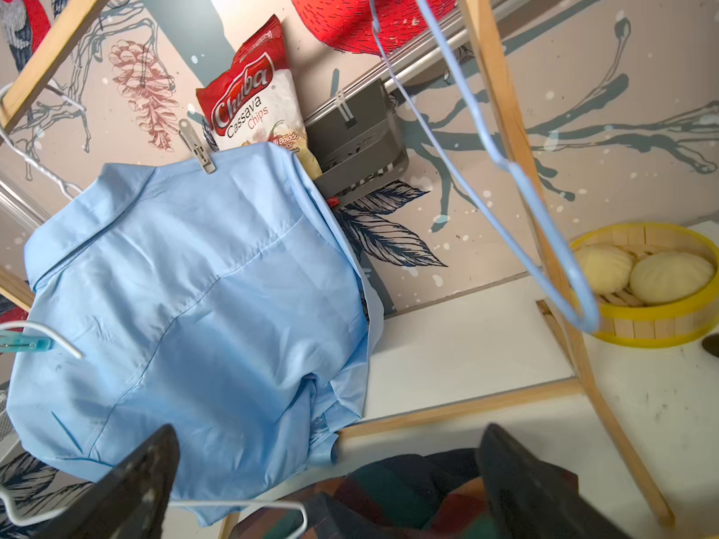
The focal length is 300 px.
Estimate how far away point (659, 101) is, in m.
0.436
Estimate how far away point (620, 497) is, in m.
0.313
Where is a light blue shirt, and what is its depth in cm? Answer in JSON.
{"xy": [197, 276], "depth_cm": 35.5}
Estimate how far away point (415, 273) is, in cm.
66.7
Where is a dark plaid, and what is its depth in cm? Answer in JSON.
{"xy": [416, 497], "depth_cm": 29.2}
